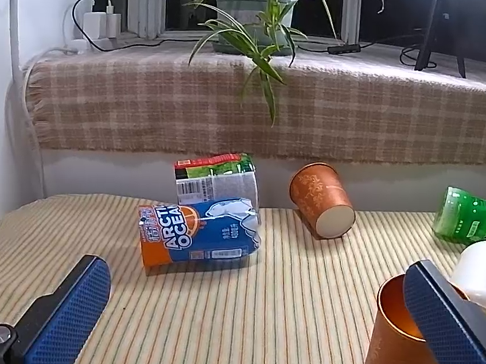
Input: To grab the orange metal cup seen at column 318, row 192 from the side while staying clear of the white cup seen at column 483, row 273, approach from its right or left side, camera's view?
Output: Left
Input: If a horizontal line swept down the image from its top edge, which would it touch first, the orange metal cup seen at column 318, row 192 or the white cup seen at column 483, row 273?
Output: The orange metal cup
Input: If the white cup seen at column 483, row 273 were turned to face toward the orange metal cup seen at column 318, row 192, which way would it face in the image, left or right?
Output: Left
